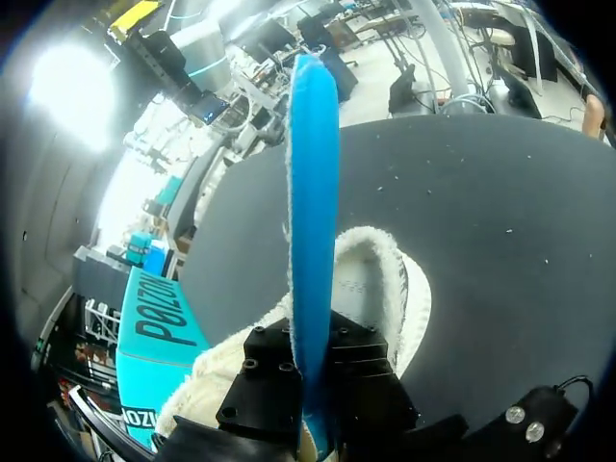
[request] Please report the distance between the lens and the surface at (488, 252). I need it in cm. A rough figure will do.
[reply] About 10 cm.
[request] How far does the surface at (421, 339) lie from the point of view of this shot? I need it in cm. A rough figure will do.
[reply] About 11 cm.
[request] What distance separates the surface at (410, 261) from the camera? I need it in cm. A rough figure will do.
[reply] About 14 cm.
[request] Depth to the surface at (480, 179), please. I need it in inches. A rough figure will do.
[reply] About 5 in.
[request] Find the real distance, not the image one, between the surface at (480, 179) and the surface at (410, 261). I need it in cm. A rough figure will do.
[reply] About 9 cm.
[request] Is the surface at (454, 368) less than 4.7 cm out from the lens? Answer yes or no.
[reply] No.
